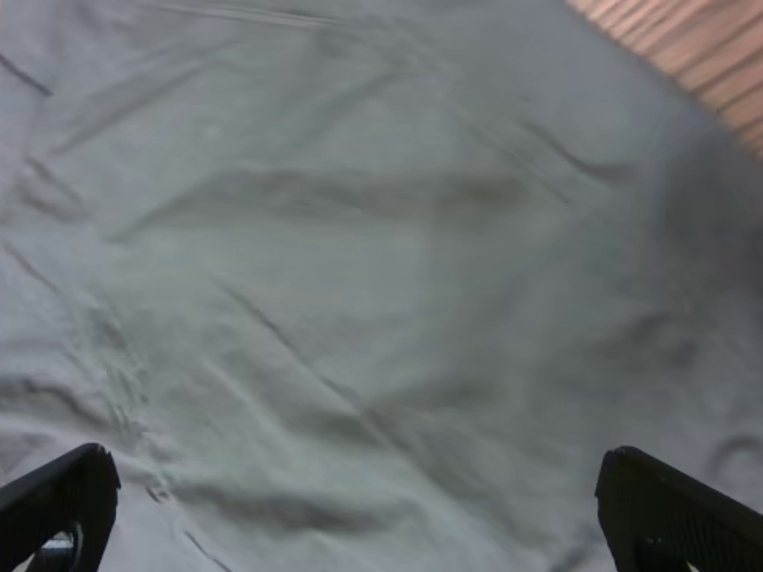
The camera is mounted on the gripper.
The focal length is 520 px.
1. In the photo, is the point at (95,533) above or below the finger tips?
Below.
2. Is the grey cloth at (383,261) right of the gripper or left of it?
Right.
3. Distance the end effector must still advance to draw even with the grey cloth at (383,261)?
163 millimetres.
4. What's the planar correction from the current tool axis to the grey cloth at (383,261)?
12 millimetres right and 24 millimetres down.
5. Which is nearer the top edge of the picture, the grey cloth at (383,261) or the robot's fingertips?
The grey cloth at (383,261).
